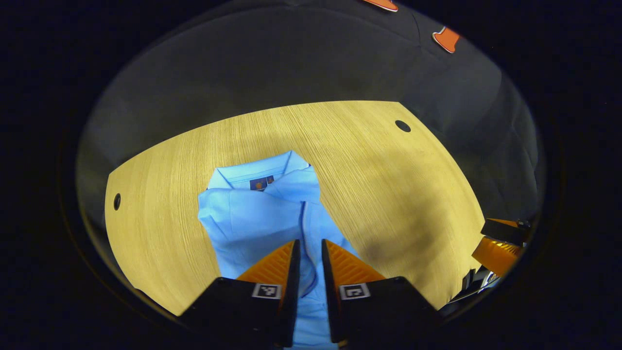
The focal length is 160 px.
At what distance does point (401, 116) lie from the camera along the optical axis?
41.4cm

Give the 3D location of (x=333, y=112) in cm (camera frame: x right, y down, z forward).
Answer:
(5.9, -20.1, 37.4)

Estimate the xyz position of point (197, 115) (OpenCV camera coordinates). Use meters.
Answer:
(-0.261, -0.166, 0.260)

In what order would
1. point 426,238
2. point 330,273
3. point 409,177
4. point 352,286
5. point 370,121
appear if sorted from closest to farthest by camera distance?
point 352,286 → point 330,273 → point 426,238 → point 409,177 → point 370,121

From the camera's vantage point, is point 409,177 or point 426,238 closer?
point 426,238

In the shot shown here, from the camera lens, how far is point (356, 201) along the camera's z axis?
256 millimetres

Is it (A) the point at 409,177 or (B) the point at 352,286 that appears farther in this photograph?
(A) the point at 409,177

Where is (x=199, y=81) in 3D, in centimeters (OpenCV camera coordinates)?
(-20.9, -20.8, 17.7)

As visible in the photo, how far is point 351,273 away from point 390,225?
0.619 feet

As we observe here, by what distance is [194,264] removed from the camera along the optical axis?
16.5 centimetres

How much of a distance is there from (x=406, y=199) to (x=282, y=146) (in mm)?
279

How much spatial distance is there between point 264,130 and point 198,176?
180mm

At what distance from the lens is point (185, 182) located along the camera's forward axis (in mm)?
244

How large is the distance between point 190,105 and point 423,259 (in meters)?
0.607

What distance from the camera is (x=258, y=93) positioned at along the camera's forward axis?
0.878ft

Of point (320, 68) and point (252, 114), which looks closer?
point (320, 68)

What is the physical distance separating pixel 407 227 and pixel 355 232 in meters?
0.113

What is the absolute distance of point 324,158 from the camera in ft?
0.984

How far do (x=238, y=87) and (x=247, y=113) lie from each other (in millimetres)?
91

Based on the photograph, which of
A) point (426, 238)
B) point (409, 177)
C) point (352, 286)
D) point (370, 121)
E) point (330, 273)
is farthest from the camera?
point (370, 121)

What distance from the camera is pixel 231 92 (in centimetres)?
23.7

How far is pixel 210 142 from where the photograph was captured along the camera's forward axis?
11.24 inches

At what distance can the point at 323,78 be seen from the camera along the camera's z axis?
276 millimetres
